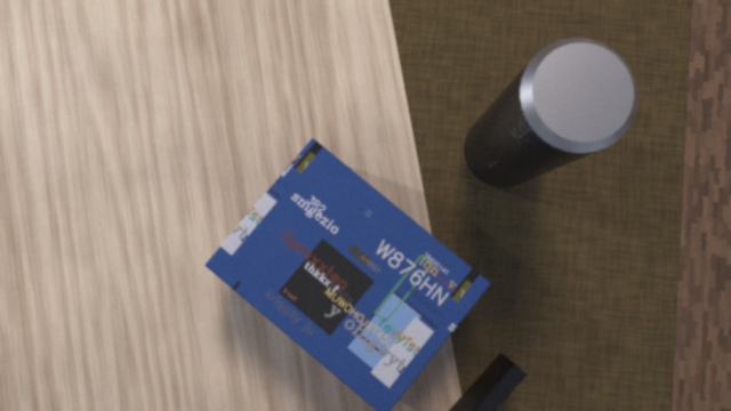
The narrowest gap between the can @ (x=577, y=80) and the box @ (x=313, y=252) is 5.6 cm.
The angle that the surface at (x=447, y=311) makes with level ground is 0°.
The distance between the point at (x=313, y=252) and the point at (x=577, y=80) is 16.2 cm.
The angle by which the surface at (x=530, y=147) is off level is 90°.
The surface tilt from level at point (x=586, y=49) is 2°.
